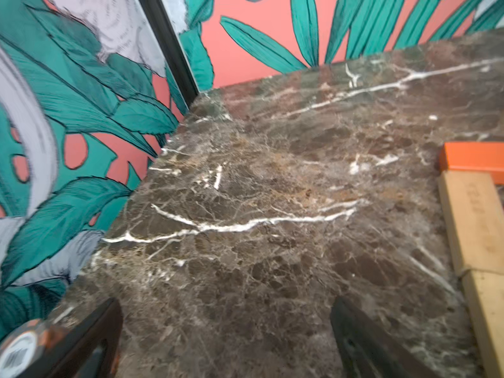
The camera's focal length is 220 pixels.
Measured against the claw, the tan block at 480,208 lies right.
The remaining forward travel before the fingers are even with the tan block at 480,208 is 56 millimetres.
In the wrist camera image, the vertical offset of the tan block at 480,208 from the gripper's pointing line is 12 millimetres up.
